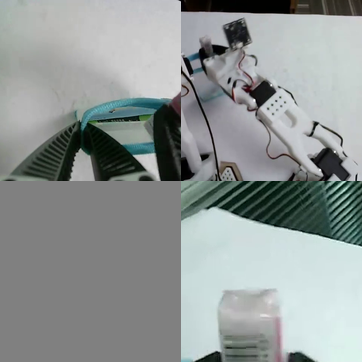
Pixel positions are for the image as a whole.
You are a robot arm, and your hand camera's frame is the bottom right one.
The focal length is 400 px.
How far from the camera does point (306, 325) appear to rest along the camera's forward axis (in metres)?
0.40

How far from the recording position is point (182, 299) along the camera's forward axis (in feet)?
1.55

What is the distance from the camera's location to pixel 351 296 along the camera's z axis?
0.41 m

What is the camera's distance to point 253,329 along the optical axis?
116 mm

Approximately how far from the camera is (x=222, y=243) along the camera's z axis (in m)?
0.55

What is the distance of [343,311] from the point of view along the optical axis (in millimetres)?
402

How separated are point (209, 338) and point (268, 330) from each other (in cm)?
30.7

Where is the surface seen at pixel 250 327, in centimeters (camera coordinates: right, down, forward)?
(-0.6, 1.6, 11.6)

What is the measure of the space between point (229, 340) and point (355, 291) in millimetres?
319

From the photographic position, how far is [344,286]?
43.0 cm

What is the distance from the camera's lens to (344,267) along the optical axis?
452 millimetres

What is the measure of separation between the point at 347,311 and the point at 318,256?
99mm

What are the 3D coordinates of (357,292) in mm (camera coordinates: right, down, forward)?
(90, 22, 419)

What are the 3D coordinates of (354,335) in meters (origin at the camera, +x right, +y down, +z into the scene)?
(0.079, 0.061, 0.376)

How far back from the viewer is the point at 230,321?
0.379ft
